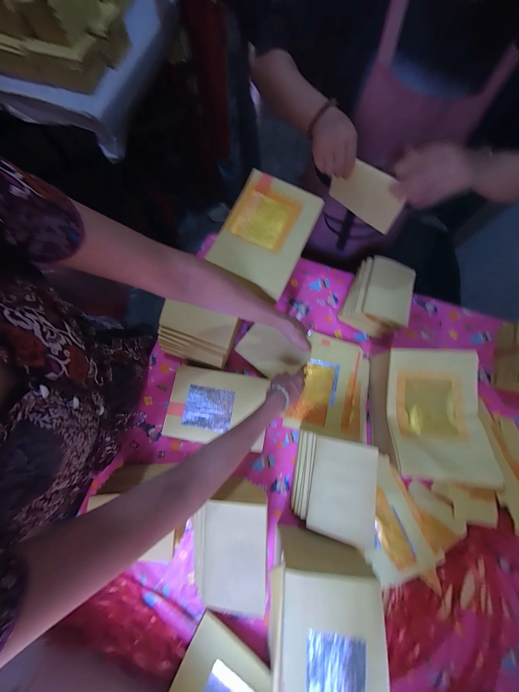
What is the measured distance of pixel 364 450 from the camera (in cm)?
43.5

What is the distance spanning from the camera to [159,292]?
1.073 feet

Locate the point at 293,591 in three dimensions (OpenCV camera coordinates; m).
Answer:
(0.062, 0.451, 0.428)

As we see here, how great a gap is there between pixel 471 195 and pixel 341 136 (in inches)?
32.26

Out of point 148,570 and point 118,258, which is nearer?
point 118,258

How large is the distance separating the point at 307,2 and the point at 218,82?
59.8cm

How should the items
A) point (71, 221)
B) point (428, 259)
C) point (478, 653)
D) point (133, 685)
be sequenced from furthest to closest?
point (428, 259), point (478, 653), point (133, 685), point (71, 221)

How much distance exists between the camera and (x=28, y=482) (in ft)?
0.658

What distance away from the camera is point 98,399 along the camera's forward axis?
31.2 cm

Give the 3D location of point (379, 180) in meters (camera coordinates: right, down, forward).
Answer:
(0.222, -0.308, 0.432)

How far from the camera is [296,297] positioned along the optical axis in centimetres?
65.9

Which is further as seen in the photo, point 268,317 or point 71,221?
point 268,317

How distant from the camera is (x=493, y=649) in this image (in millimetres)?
481

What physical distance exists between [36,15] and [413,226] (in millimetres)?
1384

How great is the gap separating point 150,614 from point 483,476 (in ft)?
2.316

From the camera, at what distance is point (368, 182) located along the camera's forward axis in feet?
1.479

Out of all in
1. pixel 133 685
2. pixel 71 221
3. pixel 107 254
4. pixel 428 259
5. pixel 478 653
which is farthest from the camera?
pixel 428 259

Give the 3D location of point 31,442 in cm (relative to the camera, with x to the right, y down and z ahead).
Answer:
(-20.2, 8.6, 20.7)

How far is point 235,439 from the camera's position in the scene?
1.215 feet

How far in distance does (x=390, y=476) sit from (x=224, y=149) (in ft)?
5.470

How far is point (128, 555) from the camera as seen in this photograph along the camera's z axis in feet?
0.741

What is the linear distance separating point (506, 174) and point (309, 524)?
68.8 centimetres
